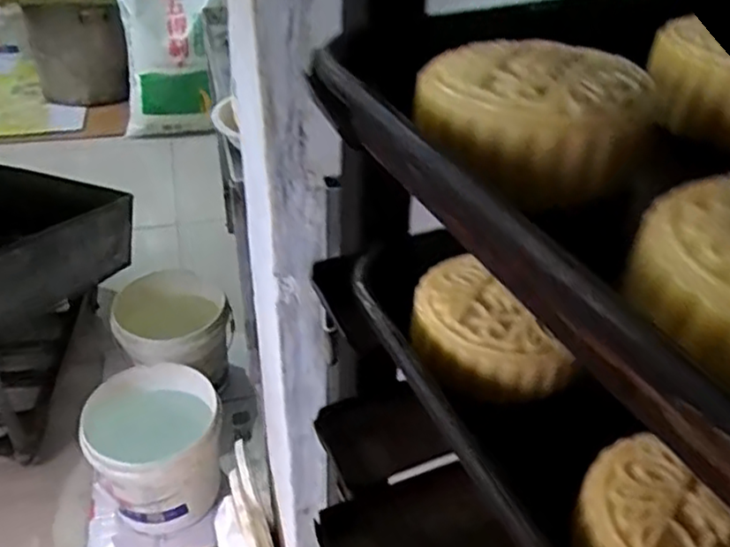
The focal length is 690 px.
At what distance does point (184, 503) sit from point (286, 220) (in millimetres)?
935

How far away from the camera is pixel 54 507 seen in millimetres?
1443

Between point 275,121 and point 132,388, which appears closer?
point 275,121

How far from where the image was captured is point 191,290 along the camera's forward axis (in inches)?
63.82

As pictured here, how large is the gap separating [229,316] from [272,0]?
1196 mm

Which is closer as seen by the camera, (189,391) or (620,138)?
(620,138)

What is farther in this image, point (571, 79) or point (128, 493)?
point (128, 493)

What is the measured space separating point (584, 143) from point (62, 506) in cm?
154.7

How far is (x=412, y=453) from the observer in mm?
354

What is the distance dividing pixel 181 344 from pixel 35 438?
1.168ft

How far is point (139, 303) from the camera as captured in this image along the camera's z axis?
1.577 meters

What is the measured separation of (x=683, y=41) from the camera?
228 millimetres

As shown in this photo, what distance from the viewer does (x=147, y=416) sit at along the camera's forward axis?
1.448 m

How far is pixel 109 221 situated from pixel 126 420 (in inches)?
20.66

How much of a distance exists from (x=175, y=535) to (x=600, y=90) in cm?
145.8

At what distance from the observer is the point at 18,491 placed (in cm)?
143.0

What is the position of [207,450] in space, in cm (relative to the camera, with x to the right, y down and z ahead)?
(-29.9, 33.7, 130.5)

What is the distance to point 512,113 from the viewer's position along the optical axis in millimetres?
176

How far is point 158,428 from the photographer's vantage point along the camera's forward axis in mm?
1461

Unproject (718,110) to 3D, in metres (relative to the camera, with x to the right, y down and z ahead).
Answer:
(0.112, -0.052, 0.218)

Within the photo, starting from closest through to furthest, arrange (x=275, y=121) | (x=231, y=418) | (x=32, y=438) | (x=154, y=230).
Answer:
(x=275, y=121) < (x=32, y=438) < (x=231, y=418) < (x=154, y=230)

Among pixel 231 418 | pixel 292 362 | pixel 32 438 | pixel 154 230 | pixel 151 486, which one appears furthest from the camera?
pixel 154 230

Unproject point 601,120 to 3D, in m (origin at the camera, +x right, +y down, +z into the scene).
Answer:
(0.060, -0.039, 0.174)
